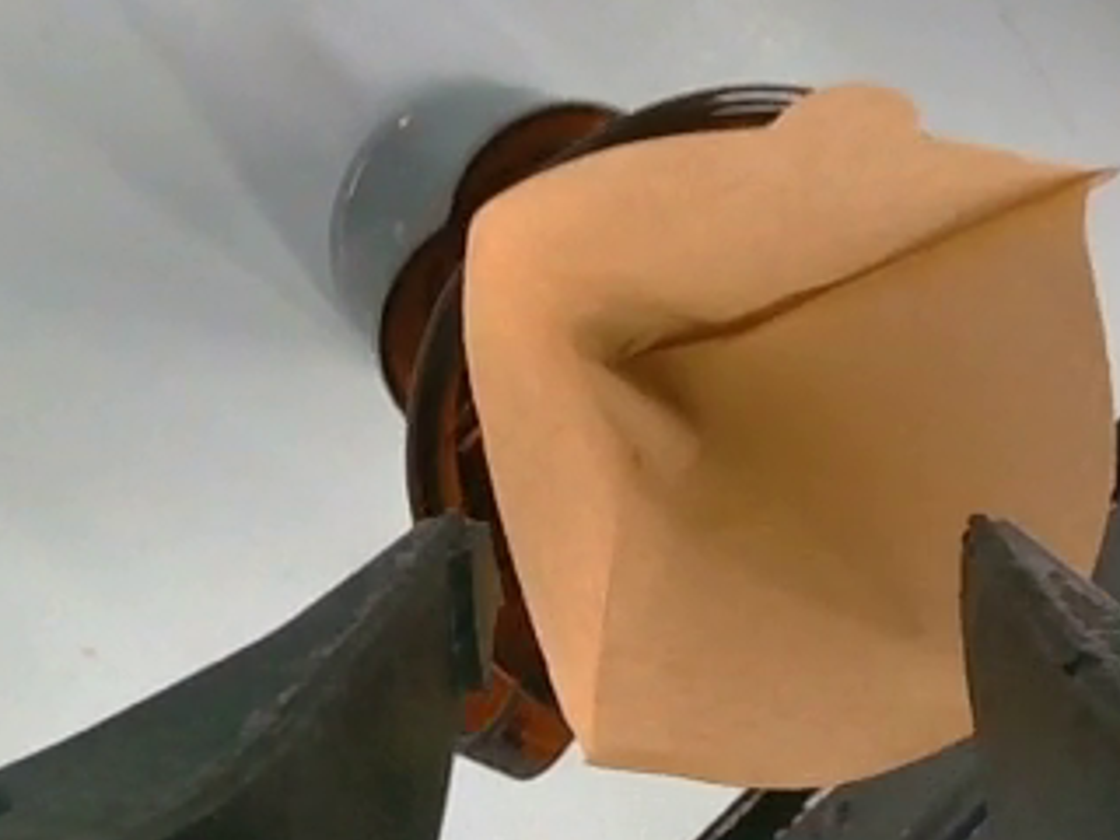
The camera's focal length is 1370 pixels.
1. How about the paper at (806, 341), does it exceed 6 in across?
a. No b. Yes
a
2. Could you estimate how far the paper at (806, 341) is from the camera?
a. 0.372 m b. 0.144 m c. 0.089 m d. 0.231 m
d
